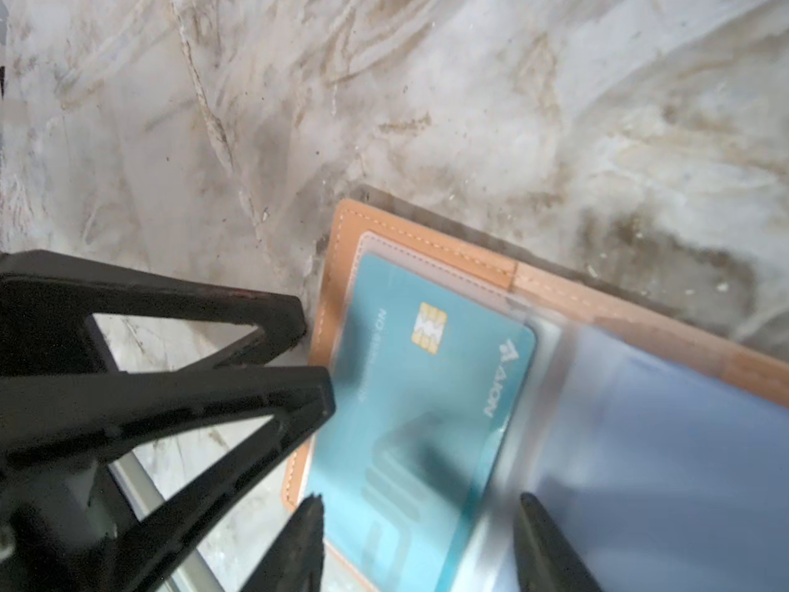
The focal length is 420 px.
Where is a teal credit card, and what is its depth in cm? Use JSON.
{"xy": [434, 358], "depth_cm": 10.9}
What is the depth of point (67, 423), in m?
0.076
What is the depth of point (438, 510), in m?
0.110
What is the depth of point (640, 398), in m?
0.083
